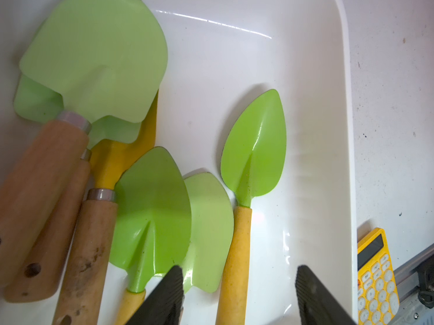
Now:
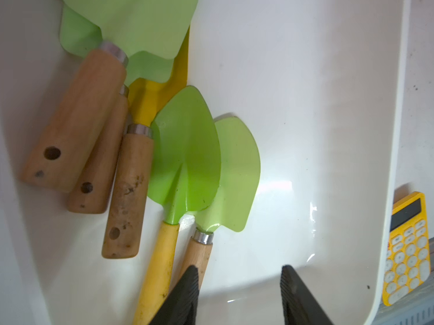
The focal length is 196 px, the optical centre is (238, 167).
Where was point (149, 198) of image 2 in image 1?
[111, 265]
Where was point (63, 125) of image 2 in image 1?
[6, 208]
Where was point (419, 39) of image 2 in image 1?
[362, 96]
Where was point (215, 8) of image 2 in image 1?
[184, 72]
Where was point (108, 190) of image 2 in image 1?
[60, 267]
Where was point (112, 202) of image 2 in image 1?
[64, 281]
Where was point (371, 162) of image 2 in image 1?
[334, 211]
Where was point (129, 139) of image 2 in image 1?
[89, 206]
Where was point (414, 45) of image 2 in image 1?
[359, 100]
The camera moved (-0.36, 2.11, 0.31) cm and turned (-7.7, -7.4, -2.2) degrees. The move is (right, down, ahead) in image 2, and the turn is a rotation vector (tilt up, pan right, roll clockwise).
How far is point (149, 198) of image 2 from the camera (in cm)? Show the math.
In image 1: (111, 265)
Lens distortion: small, but non-square pixels can throw off triangulation
Depth by eye ≈ 17.8 cm
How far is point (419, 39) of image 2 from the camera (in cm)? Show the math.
In image 1: (362, 96)
Lens distortion: small, but non-square pixels can throw off triangulation
Depth by eye ≈ 22.1 cm
